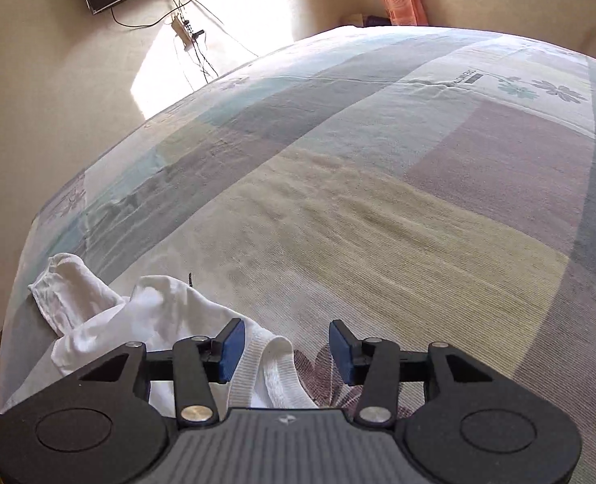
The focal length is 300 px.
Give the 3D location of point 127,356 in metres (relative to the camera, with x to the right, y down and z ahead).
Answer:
(-0.049, 0.033, 0.073)

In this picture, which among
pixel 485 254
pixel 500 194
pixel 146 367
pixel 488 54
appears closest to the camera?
pixel 146 367

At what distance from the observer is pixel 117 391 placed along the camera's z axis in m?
0.054

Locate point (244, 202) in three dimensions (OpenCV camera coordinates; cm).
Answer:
(-5.8, -4.3, 32.2)

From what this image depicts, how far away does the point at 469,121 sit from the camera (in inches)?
12.01

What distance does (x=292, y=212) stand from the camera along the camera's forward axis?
287 millimetres

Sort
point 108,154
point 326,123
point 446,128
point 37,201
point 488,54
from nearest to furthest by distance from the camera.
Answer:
1. point 446,128
2. point 326,123
3. point 488,54
4. point 108,154
5. point 37,201

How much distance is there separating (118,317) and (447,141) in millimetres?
366

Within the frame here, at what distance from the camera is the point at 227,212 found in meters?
0.321

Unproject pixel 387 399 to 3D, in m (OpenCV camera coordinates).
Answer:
(0.021, 0.036, 0.061)

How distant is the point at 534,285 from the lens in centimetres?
15.4

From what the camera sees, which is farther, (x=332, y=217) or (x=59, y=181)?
(x=59, y=181)

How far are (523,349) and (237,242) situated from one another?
0.822 feet

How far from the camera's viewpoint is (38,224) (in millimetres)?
731

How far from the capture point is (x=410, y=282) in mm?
195

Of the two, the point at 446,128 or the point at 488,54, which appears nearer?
the point at 446,128

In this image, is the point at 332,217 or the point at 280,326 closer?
the point at 280,326

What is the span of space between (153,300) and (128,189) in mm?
375

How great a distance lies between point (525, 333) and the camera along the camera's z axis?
138 mm

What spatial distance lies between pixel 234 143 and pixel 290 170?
0.166 meters

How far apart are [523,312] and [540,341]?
0.075 feet

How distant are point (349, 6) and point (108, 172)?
229.8 centimetres

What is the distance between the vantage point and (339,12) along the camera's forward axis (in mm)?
1865
